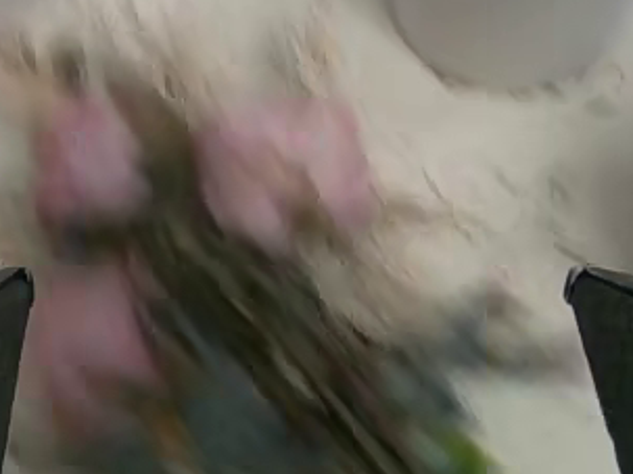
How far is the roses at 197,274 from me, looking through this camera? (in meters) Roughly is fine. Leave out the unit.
0.19

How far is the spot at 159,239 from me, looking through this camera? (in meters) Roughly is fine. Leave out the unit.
0.19

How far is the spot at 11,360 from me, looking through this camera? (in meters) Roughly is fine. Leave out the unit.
0.09

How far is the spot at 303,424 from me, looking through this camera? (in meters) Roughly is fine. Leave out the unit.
0.20

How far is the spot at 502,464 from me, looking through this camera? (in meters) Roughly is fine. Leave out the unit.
0.23

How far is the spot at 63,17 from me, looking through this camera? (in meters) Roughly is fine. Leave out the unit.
0.29

